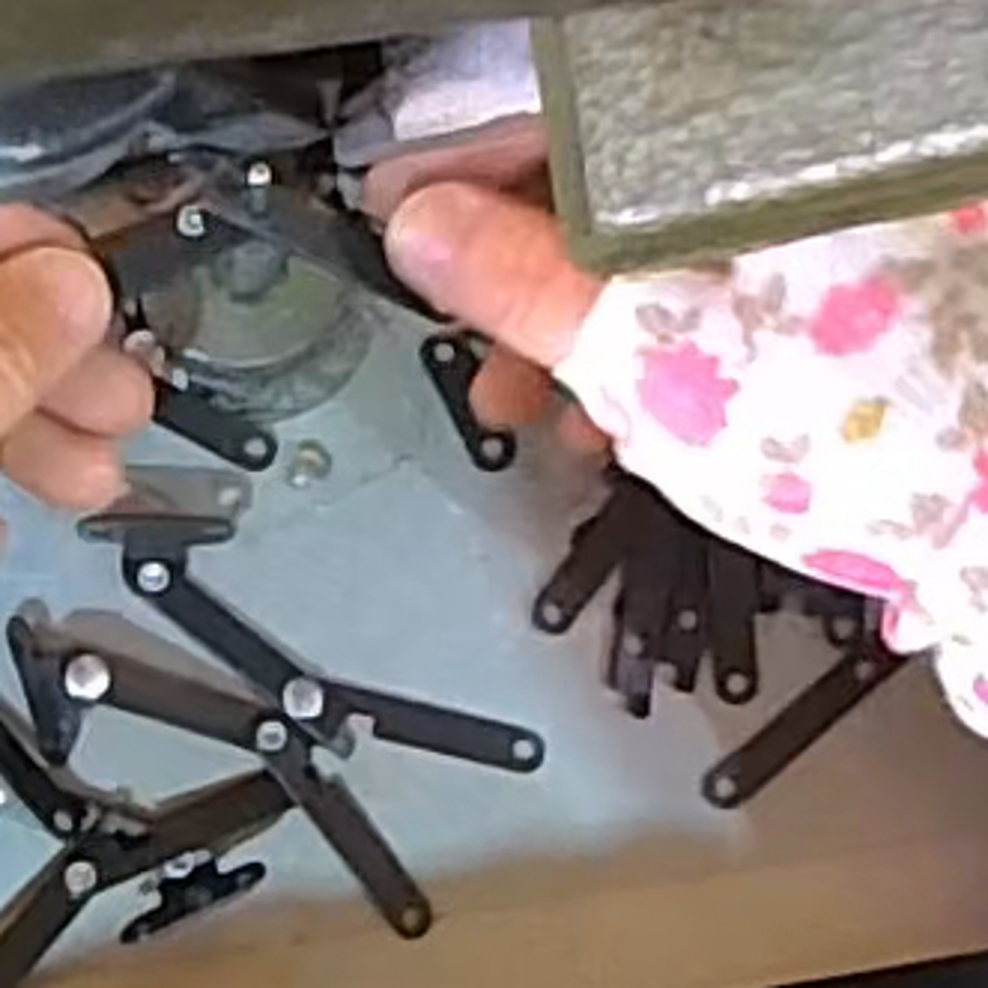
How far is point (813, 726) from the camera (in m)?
0.346
